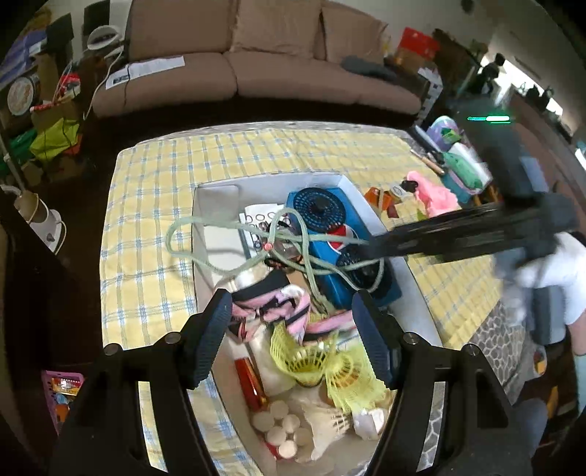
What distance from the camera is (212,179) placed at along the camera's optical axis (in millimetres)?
333

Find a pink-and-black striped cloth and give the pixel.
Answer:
(282, 311)

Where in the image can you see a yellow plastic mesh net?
(322,363)

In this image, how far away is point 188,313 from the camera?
0.712ft

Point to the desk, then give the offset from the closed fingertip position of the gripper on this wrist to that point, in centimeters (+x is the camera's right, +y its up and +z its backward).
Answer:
[147,220], offset (-19.8, 5.6, -13.5)

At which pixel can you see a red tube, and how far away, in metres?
(251,385), 0.176 metres

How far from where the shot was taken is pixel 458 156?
487 mm

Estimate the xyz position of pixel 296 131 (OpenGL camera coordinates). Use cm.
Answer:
(1.1, 23.4, -46.6)

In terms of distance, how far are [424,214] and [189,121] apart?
88.4 centimetres

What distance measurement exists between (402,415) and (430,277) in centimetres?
34.5

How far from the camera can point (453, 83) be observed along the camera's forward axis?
1.498 meters

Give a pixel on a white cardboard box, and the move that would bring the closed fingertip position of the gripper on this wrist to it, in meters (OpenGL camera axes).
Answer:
[216,198], offset (-0.085, 0.078, -0.115)

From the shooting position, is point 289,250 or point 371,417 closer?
point 371,417

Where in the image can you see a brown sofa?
(256, 55)

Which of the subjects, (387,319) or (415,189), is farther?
(415,189)

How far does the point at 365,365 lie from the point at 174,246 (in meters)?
0.255

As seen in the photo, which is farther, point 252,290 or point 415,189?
point 415,189

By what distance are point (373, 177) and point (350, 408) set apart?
0.409 metres

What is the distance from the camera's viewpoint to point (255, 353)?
190mm

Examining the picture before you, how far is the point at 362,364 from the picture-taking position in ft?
0.599

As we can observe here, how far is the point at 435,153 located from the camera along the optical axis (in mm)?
587

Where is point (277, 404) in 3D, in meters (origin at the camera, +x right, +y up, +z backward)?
(-0.013, -0.154, -0.165)

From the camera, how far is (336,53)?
1133 millimetres
